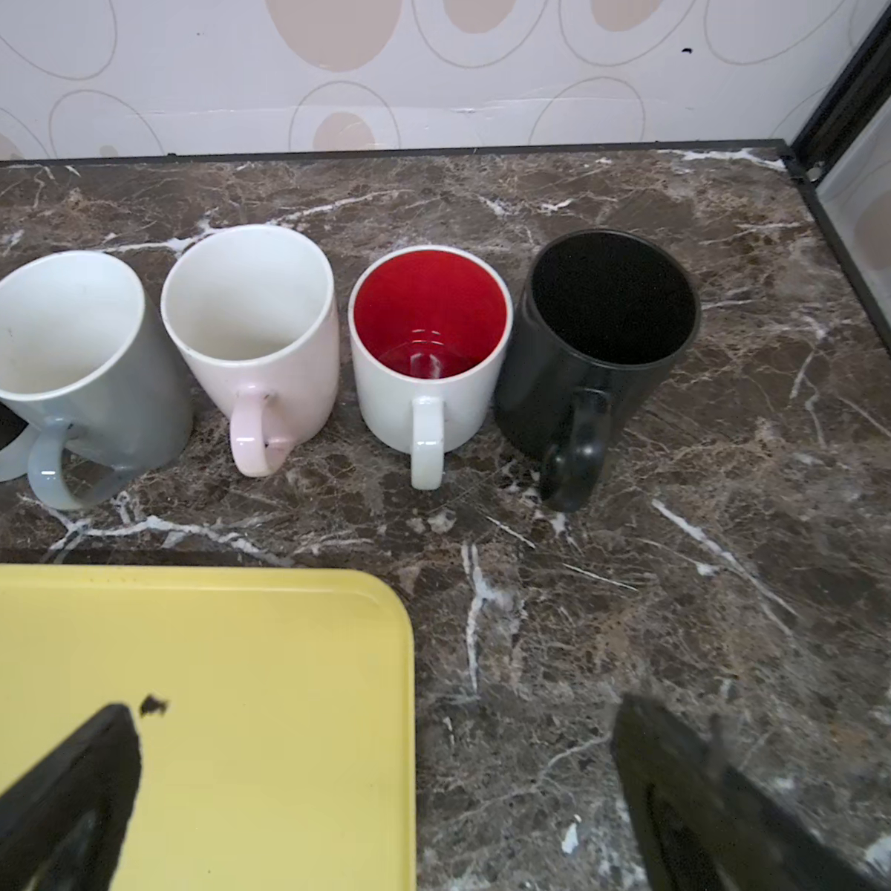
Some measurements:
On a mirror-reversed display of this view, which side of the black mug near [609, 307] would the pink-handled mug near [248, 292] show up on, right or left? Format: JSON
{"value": "right"}
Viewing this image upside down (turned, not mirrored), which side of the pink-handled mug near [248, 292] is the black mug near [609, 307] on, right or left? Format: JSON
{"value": "left"}
